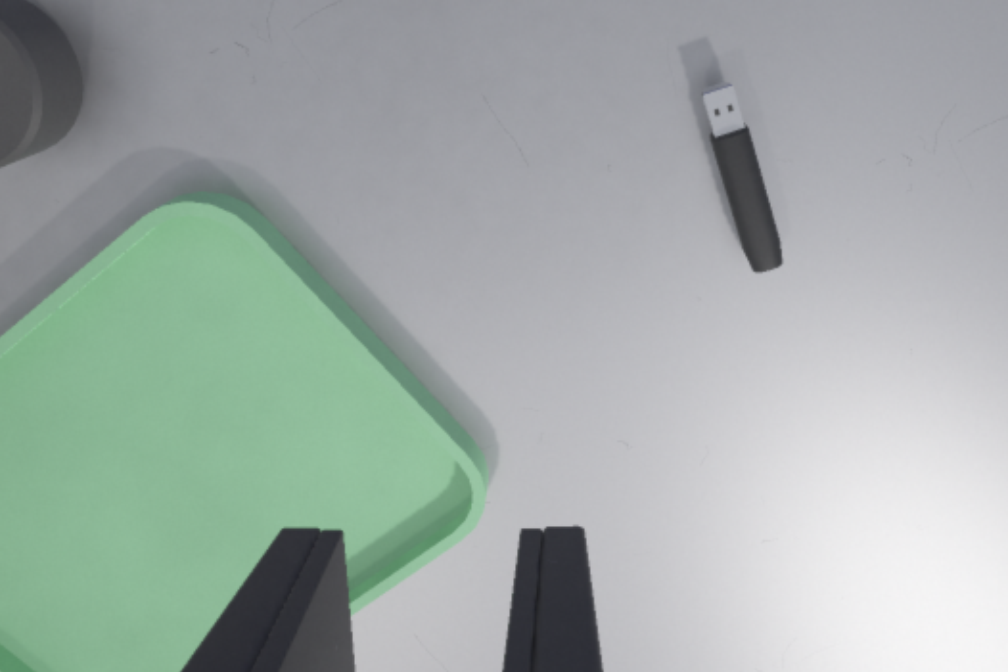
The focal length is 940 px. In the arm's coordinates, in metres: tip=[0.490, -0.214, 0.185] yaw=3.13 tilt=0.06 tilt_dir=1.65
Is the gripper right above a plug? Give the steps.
Plug: pixel (742, 179)
Going straight down, the gripper lands at: (522, 219)
Offset right in the picture ≈ 0.059 m
Offset up in the picture ≈ 0.014 m
Picture right, in the arm's axes = (cos(yaw), sin(yaw)) = (cos(3.13), sin(3.13)) = (-1.000, 0.012)
Picture up, in the arm's axes = (-sin(yaw), cos(yaw)) = (-0.012, -1.000)
Move = offset right × picture right + offset up × picture up = 0.059 × (-1.000, 0.012) + 0.014 × (-0.012, -1.000) = (-0.059, -0.013) m
New position = tip + move = (0.490, -0.214) + (-0.059, -0.013) = (0.431, -0.227) m
Length of the move = √((-0.059)² + (-0.013)²) = 0.060 m
Lined up (within 0.02 m)? 0.060 ≥ 0.02, so no
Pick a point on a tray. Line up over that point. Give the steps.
Tray: pixel (194, 456)
Going straight down, the gripper lands at: (522, 219)
Offset right in the picture ≈ -0.099 m
Offset up in the picture ≈ -0.073 m
Picture right, in the arm's axes = (cos(yaw), sin(yaw)) = (cos(3.13), sin(3.13)) = (-1.000, 0.012)
Picture up, in the arm's axes = (-sin(yaw), cos(yaw)) = (-0.012, -1.000)
Move = offset right × picture right + offset up × picture up = -0.099 × (-1.000, 0.012) + (-0.073) × (-0.012, -1.000) = (0.100, 0.072) m
New position = tip + move = (0.490, -0.214) + (0.100, 0.072) = (0.590, -0.142) m
Length of the move = √(0.100² + 0.072²) = 0.123 m
Lined up before the move (within 0.02 m)? 0.123 ≥ 0.02, so no
